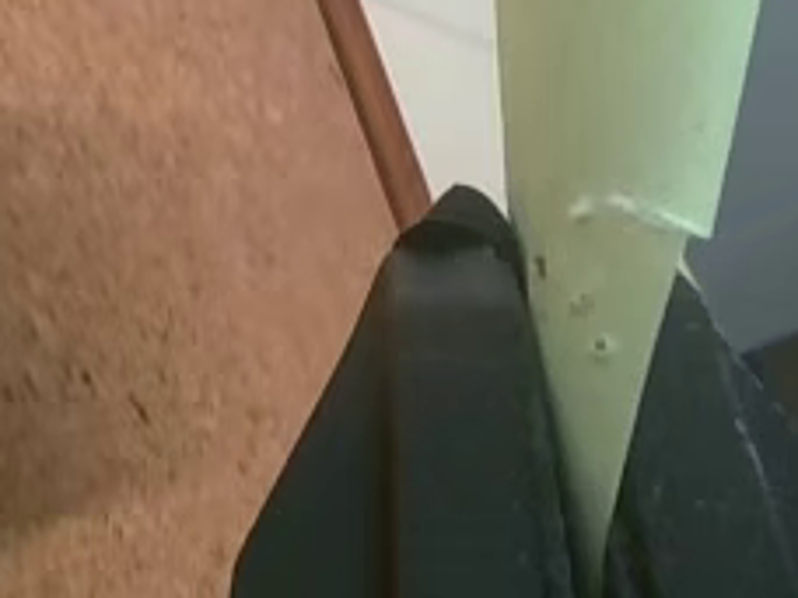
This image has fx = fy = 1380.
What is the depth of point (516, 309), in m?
0.074
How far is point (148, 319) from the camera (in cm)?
19.0
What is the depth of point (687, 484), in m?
0.065
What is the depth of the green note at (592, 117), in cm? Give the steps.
Physical span ≈ 1.4 cm
Endpoints: (500, 98), (730, 146)
Span in pixels = sqrt((730 - 500)^2 + (146 - 98)^2) = 235 px
Depth = focal length * physical span / span in pixels = 1380 * 1.4 / 235 = 8.2 cm
